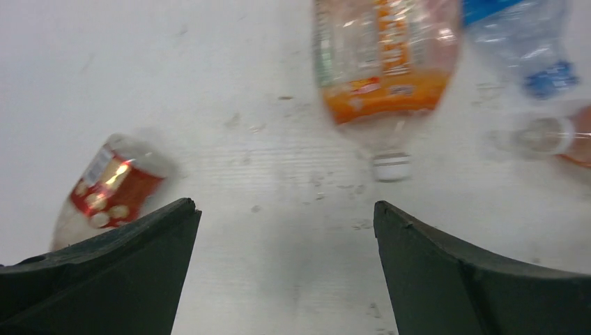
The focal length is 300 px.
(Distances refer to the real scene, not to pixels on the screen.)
Question: Calculate the distance from the spot at (196, 33) to the spot at (26, 186). Answer in a sentence.
Answer: The actual distance between the spot at (196, 33) and the spot at (26, 186) is close to 0.229 m.

Question: Depth reading at the spot at (58, 177)? Answer in a sentence.
Answer: Measured from the camera, the spot at (58, 177) is 0.298 m away.

Question: Is it the case that the spot at (436, 283) lies farther from the camera than the spot at (196, 33)? Reply YES or NO.
Answer: NO

